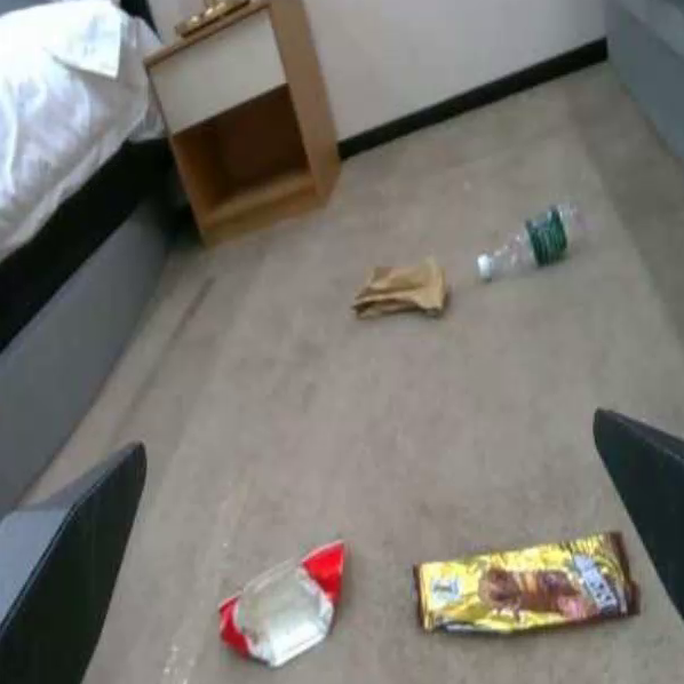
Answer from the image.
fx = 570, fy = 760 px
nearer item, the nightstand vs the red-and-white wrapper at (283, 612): the red-and-white wrapper
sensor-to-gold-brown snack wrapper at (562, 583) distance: 0.539 m
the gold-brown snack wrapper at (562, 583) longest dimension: 0.198 m
